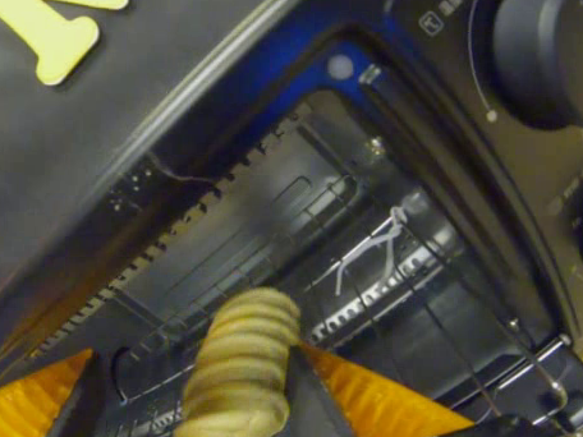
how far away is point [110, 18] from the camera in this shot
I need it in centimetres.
43.7 centimetres
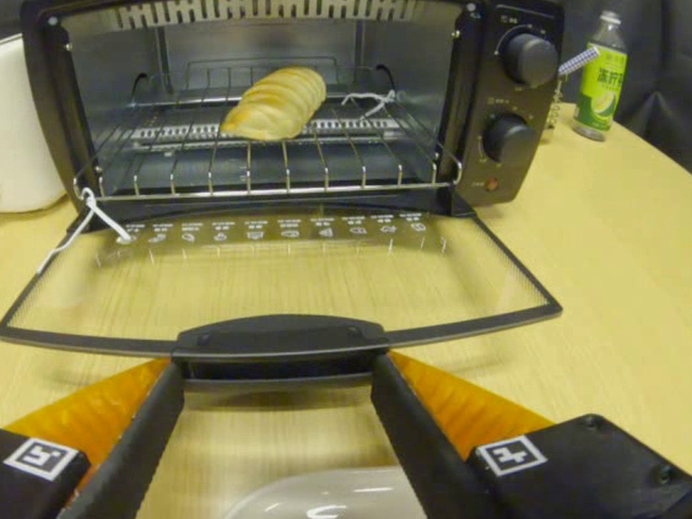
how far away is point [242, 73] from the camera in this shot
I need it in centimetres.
35.9 centimetres
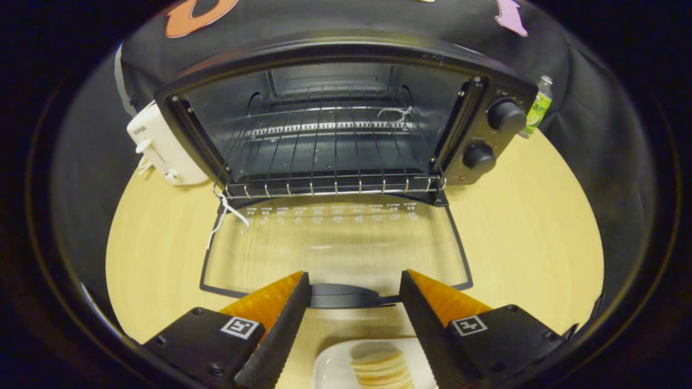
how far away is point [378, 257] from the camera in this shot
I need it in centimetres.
19.2 centimetres
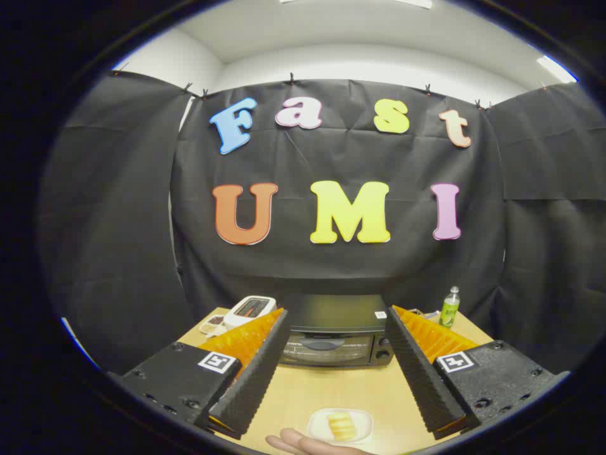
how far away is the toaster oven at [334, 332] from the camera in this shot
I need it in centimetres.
41.8 centimetres
